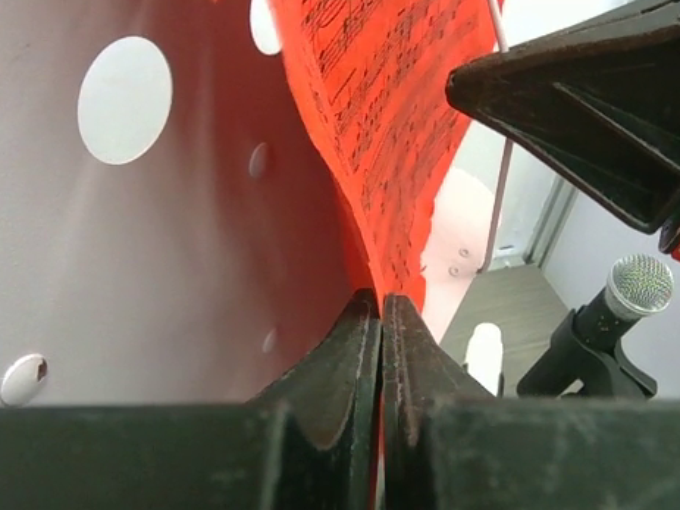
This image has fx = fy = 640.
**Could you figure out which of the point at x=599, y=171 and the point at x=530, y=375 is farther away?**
The point at x=530, y=375.

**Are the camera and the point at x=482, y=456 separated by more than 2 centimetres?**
Yep.

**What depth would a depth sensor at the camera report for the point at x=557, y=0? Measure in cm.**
70.2 centimetres.

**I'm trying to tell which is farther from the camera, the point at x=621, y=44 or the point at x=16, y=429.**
The point at x=621, y=44.

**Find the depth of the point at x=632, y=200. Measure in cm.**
18.6 centimetres.

